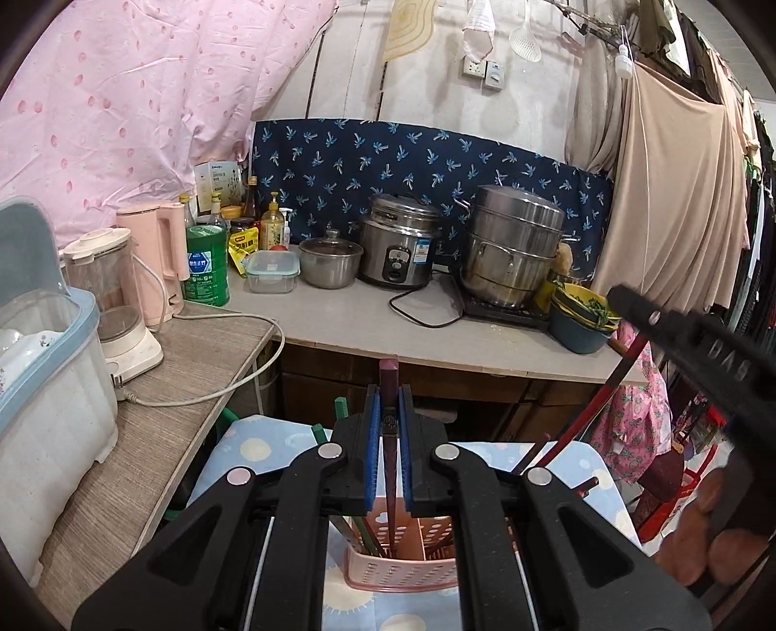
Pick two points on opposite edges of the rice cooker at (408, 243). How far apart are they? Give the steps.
Actual span ≈ 22.5 cm
Edges: (360, 235), (435, 248)
Span in pixels = √((435 − 360)² + (248 − 235)²) = 76 px
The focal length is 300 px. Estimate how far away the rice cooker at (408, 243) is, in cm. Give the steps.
Depth = focal length × actual span ÷ span in pixels = 300 × 22.5 ÷ 76 = 88.8 cm
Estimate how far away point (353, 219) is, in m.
1.091
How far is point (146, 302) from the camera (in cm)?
42.3
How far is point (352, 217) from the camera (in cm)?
108.8
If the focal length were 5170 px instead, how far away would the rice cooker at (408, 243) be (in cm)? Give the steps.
Depth = focal length × actual span ÷ span in pixels = 5170 × 22.5 ÷ 76 = 1530.6 cm
